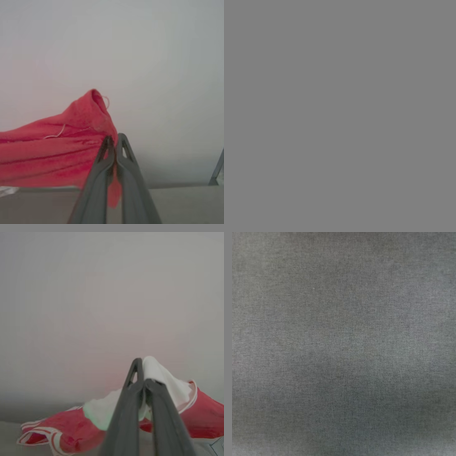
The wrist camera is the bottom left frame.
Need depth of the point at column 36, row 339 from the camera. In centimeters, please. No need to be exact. The depth is 33 cm.
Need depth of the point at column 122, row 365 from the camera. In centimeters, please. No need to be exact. The depth is 38 cm.
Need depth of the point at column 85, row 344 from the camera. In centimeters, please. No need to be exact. The depth is 34 cm.
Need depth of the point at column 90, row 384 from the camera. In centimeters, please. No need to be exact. The depth is 39 cm.
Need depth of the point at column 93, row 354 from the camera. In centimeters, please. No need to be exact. The depth is 35 cm.
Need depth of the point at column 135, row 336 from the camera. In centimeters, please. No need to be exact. The depth is 34 cm.
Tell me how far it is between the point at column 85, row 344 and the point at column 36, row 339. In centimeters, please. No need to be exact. They're about 9 cm apart.
